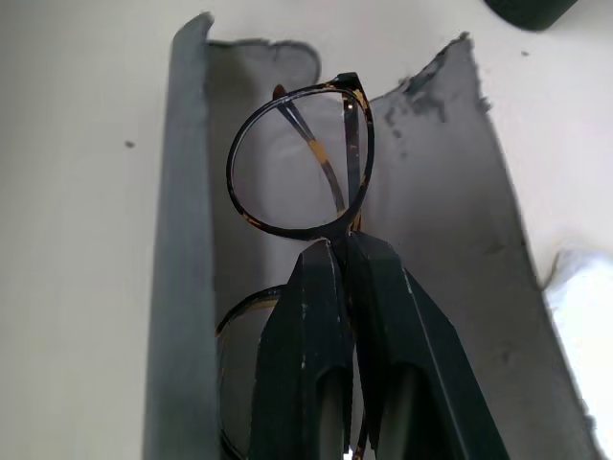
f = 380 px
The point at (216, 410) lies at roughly 2.9 in from the camera.
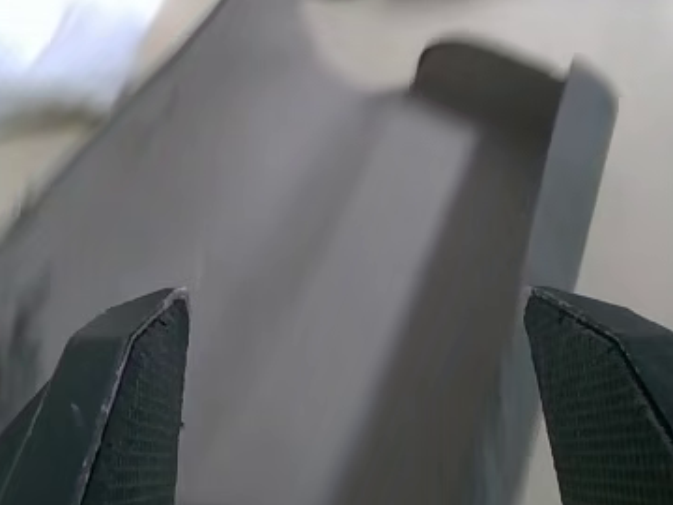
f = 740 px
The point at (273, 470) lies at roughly 5.6 in from the camera.
